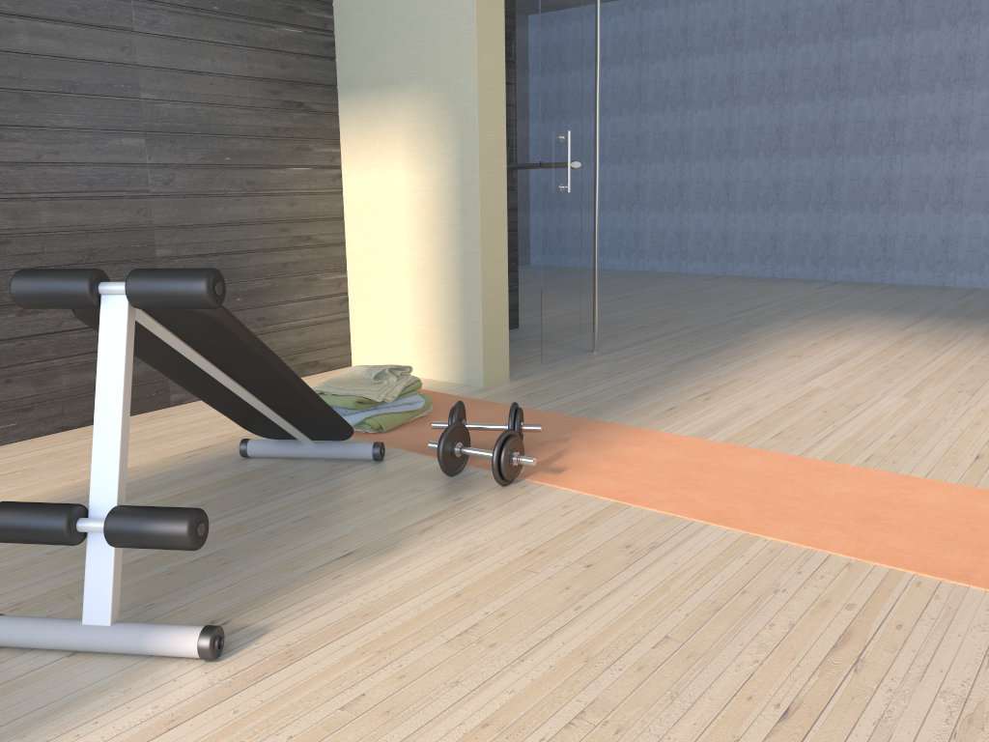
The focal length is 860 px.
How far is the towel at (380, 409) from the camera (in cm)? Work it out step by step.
Edges: (336, 411), (426, 398)
Actual size ≈ 36.1 cm
Apparent size = √((426 − 336)² + (411 − 398)²) = 91 px
Distance from the camera = focal length × actual size / apparent size = 860 × 36.1 / 91 = 341.2 cm
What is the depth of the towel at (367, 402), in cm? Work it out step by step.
Edges: (323, 399), (421, 387)
Actual size ≈ 39.5 cm
Apparent size = √((421 − 323)² + (399 − 387)²) = 99 px
Distance from the camera = focal length × actual size / apparent size = 860 × 39.5 / 99 = 343.1 cm
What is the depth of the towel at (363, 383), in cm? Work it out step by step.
Edges: (319, 383), (410, 383)
Actual size ≈ 36.3 cm
Apparent size = 410 − 319 = 91 px
Distance from the camera = focal length × actual size / apparent size = 860 × 36.3 / 91 = 343.1 cm
